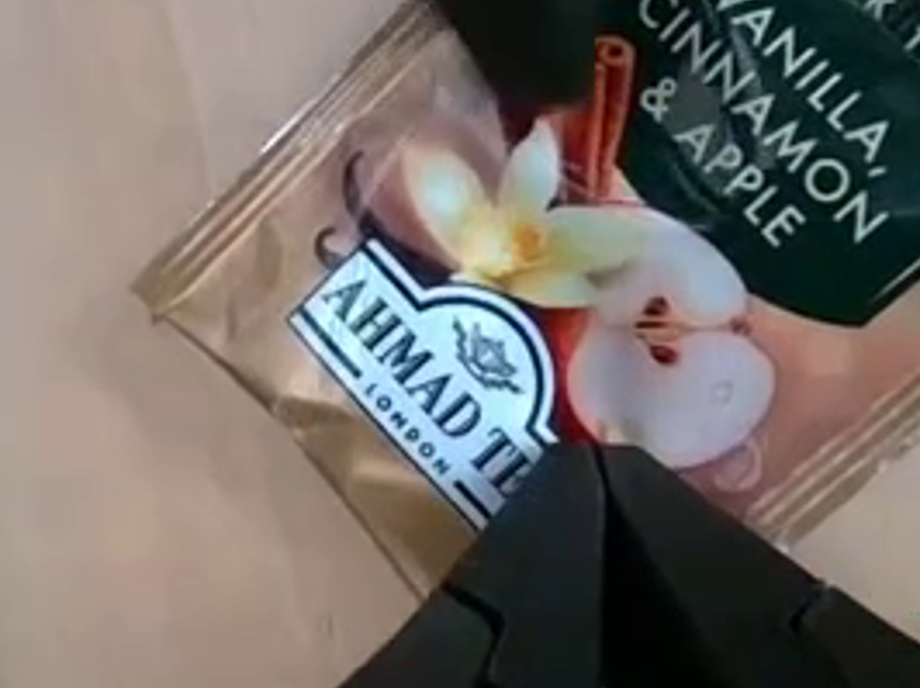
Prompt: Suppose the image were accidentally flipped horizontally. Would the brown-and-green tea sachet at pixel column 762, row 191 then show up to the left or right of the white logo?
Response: Left

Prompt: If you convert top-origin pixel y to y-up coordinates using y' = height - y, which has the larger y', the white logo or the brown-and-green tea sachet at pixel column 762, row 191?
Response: The brown-and-green tea sachet

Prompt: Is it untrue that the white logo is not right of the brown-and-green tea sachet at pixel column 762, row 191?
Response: No

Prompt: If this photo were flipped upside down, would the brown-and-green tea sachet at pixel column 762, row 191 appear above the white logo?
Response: No

